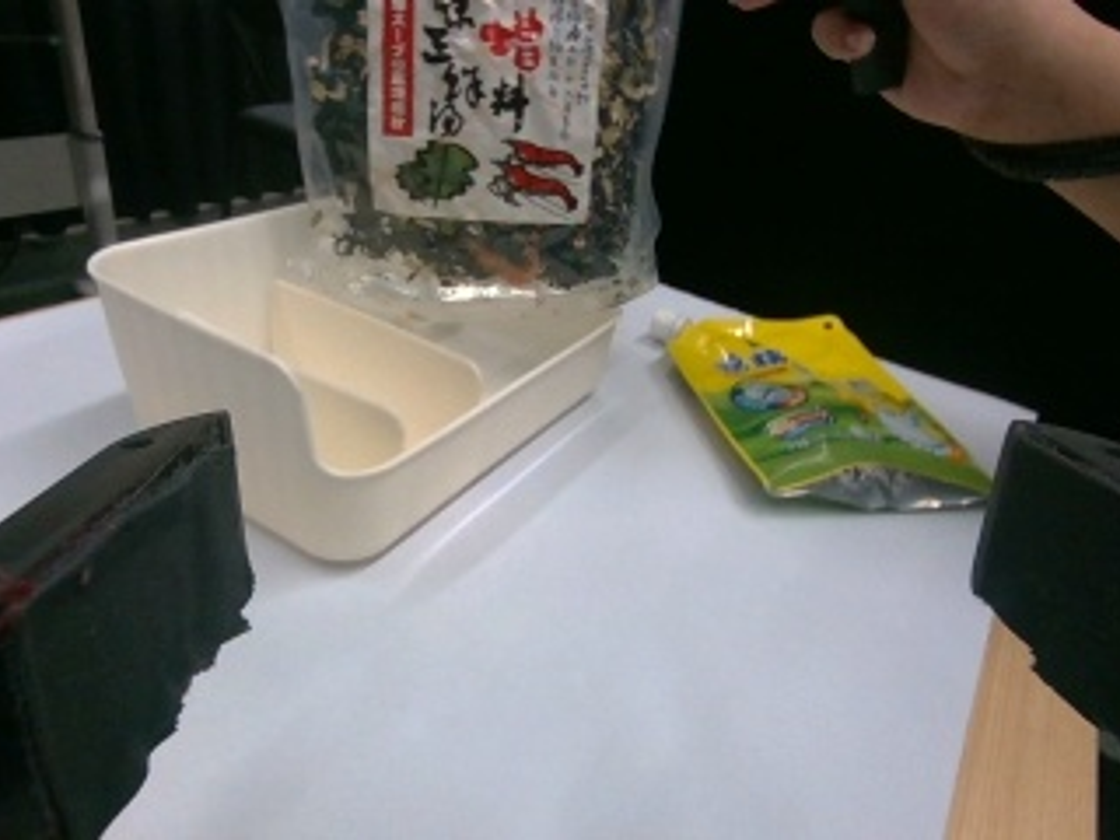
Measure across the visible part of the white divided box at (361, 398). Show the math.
Actual span: about 17.7 cm
Opposite edges: (106, 311), (513, 450)
Span in the image = sqrt((513 - 106)^2 + (450 - 311)^2) = 430 px
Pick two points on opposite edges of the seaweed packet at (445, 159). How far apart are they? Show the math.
Actual span: about 16.0 cm
Opposite edges: (302, 159), (652, 159)
Span in the image = 652 - 302 = 350 px
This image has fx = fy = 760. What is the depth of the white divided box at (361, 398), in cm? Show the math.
Depth = focal length * actual span / span in the image = 760 * 17.7 / 430 = 31.3 cm
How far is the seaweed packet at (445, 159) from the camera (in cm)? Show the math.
Depth = focal length * actual span / span in the image = 760 * 16.0 / 350 = 34.7 cm
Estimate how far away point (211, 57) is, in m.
1.788
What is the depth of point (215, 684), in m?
0.243
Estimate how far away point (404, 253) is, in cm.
35.9
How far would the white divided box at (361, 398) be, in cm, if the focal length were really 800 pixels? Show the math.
Depth = focal length * actual span / span in the image = 800 * 17.7 / 430 = 32.9 cm
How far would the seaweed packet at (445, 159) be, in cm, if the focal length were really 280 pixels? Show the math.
Depth = focal length * actual span / span in the image = 280 * 16.0 / 350 = 12.8 cm
